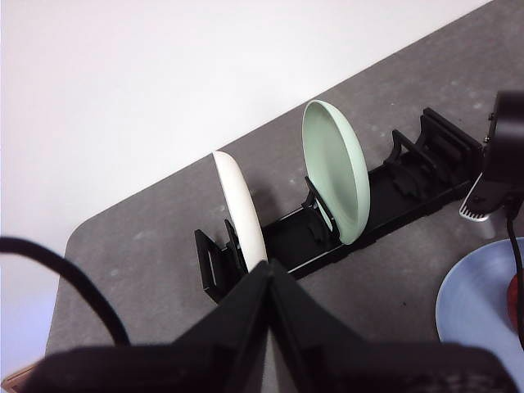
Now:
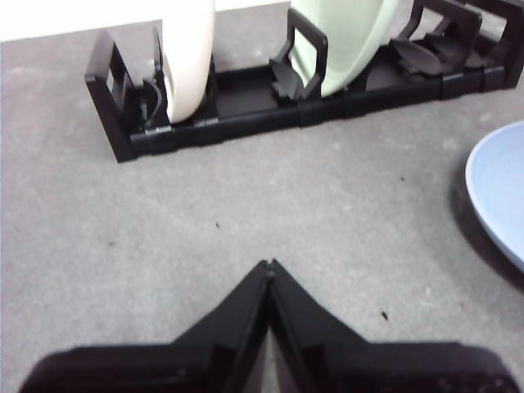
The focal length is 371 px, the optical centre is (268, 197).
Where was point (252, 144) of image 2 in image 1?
[305, 284]
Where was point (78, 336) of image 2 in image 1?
out of view
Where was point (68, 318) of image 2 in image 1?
out of view
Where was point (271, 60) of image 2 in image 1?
[303, 204]
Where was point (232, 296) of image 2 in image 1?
on the gripper
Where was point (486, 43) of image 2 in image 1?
[453, 162]
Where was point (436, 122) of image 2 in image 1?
[425, 240]
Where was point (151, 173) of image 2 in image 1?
hidden
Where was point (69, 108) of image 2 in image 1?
[186, 269]
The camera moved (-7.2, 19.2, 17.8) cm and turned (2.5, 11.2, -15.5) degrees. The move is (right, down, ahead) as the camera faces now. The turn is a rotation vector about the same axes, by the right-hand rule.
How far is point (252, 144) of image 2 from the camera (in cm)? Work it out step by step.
Match in image 1: (305, 284)
Lens distortion: small
Corrected for the turn = (305, 284) rotated by (-2.5, -11.2, 15.5) degrees = (206, 299)
Parallax in y = 299 - 144 = 155 px
Pixels from centre = 299 - 197 = 102 px
Depth = (focal length · move down - pixels from centre · move ahead) / parallax = (371 · 19.2 - 102 · 17.8) / 155 = (7123.2 - 1815.6) / 155 = 5307.6 / 155 = 34.2 cm
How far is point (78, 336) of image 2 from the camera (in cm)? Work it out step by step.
Match in image 1: out of view, so can't triangulate
Estimated depth ≈ 21.0 cm
